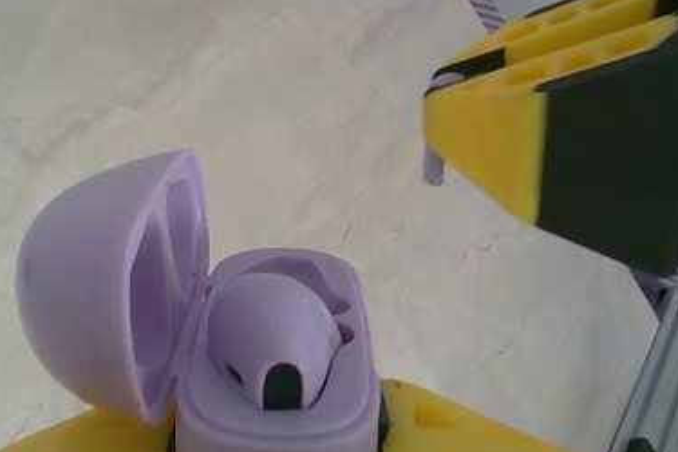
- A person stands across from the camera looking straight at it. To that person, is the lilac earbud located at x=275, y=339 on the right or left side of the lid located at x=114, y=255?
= left
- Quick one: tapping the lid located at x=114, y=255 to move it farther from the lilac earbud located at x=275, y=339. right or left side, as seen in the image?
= right
